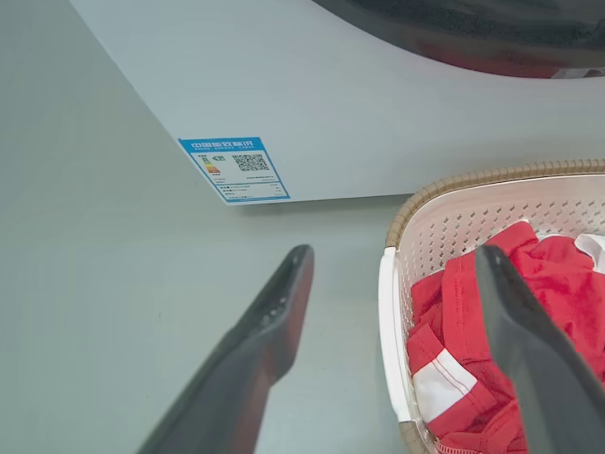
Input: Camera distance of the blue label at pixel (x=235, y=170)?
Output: 0.41 m
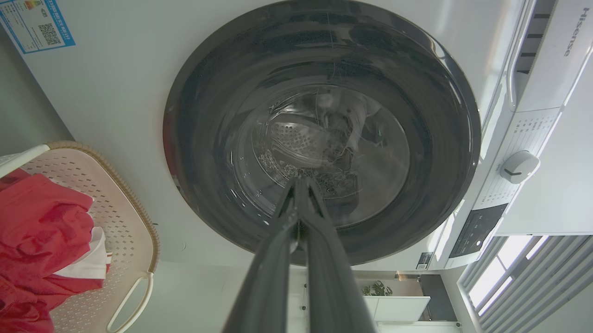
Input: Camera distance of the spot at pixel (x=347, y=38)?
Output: 0.25 m
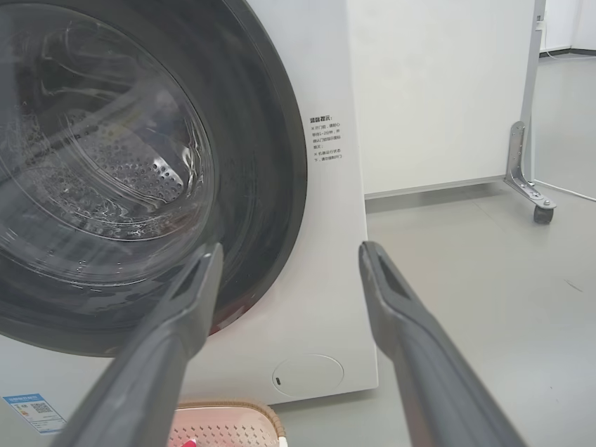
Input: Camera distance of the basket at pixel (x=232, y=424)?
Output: 0.47 m
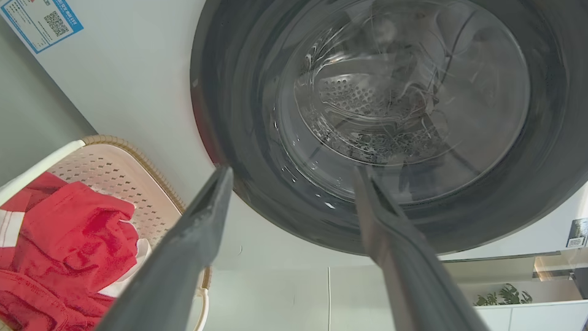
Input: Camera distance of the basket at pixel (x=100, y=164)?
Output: 0.40 m
